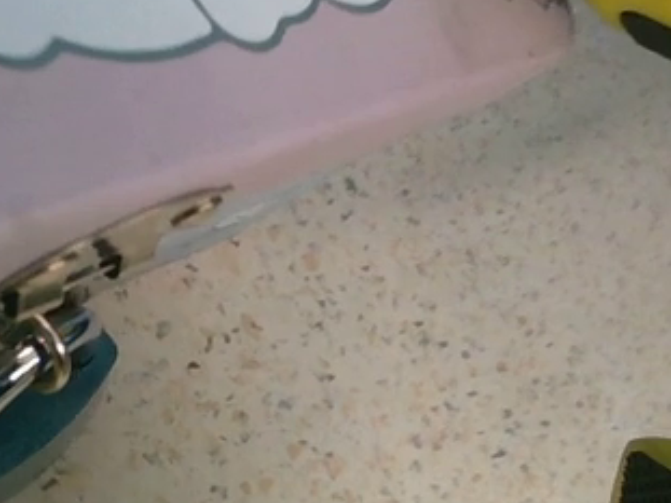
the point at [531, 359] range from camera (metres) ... 0.221
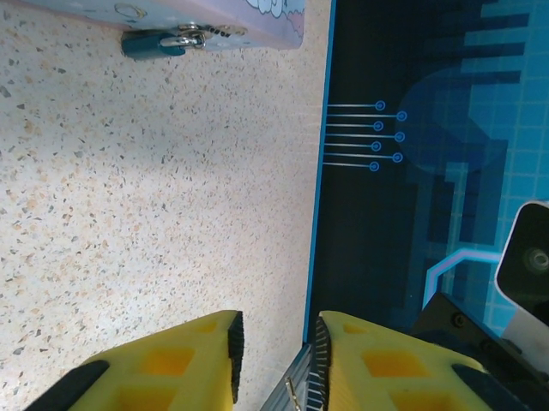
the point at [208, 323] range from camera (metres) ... 0.081
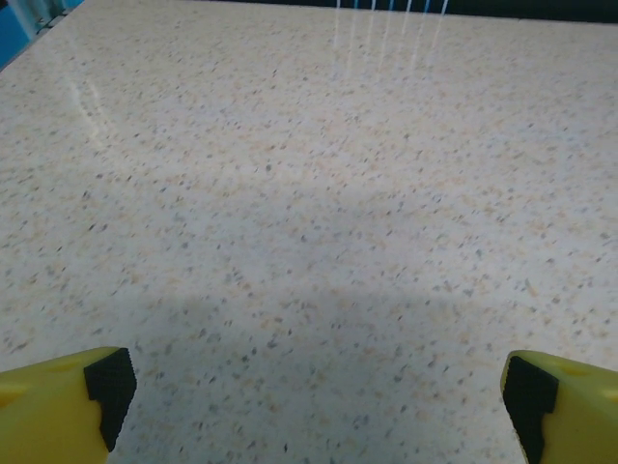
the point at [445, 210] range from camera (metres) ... 0.210
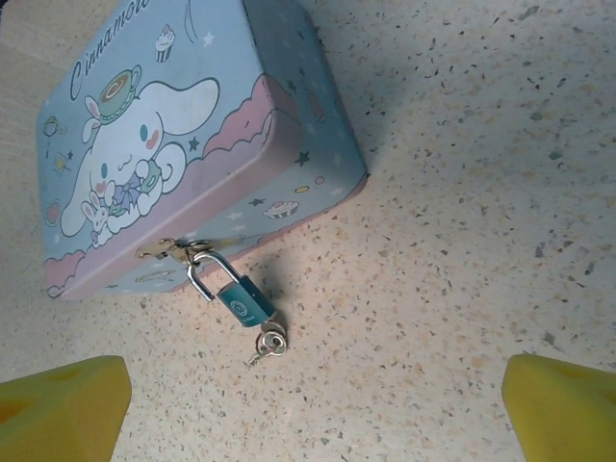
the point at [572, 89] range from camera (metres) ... 0.139
